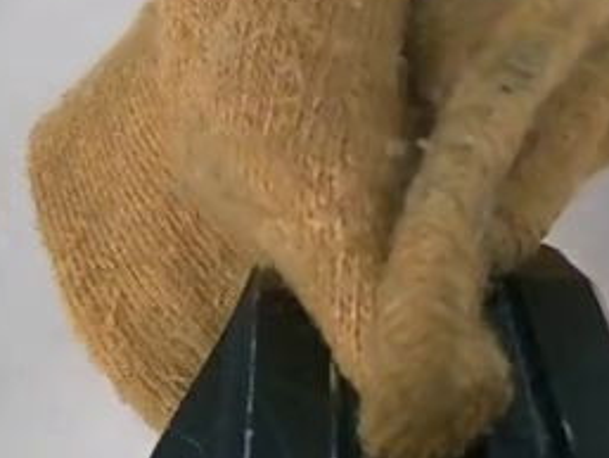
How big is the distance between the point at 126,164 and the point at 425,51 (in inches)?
1.70

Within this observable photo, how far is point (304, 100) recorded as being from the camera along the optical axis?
0.235 ft

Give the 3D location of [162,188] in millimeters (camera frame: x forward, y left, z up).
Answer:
(105, 16, 5)

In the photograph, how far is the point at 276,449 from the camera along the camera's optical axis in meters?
0.062

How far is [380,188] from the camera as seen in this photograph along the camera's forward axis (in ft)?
0.227

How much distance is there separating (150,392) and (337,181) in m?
0.046

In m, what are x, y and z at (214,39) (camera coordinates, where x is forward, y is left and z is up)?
(0.081, 0.008, 0.017)

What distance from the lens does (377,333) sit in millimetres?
65

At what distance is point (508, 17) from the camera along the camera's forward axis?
0.074 meters

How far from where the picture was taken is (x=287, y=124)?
0.235 ft

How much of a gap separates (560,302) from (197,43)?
0.130ft

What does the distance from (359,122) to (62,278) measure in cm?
5.4

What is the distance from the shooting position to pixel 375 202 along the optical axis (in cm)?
6.9

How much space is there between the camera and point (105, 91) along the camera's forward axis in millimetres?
115

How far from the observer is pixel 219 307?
99mm

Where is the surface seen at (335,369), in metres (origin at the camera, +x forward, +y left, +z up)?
(0.067, -0.002, -0.010)
